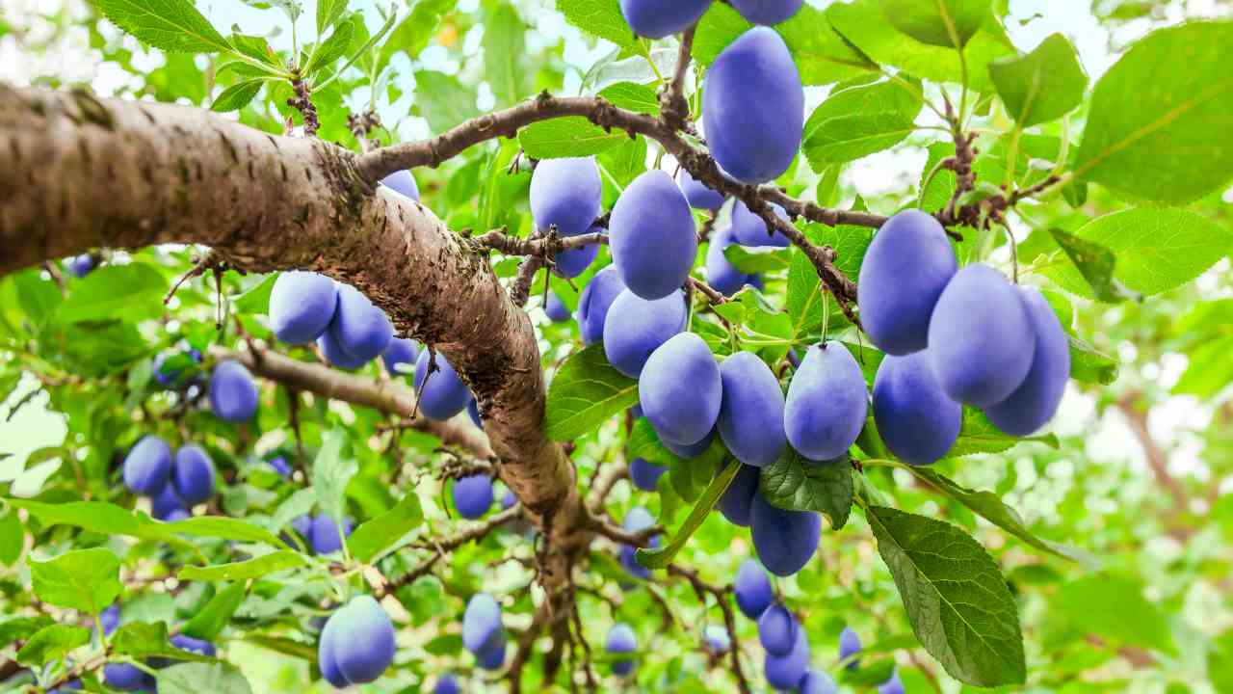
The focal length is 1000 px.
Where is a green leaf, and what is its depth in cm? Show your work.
Position in the image: (952, 597)
Edge pixels: (883, 506), (1012, 683)
Size in pixels = √((1012 − 883)² + (683 − 506)²) = 219 px
Real size ≈ 6.7 cm
Depth = focal length × real size ÷ size in pixels = 1000 × 6.7 ÷ 219 = 30.6 cm
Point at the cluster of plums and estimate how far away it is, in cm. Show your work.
Position in the image: (954, 341)
Edge pixels: (879, 229), (1020, 435)
Size in pixels = √((1020 − 879)² + (435 − 229)²) = 250 px
Real size ≈ 6.0 cm
Depth = focal length × real size ÷ size in pixels = 1000 × 6.0 ÷ 250 = 24.0 cm
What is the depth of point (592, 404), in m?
0.346
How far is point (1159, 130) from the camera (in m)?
0.231
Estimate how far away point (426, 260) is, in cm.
29.8
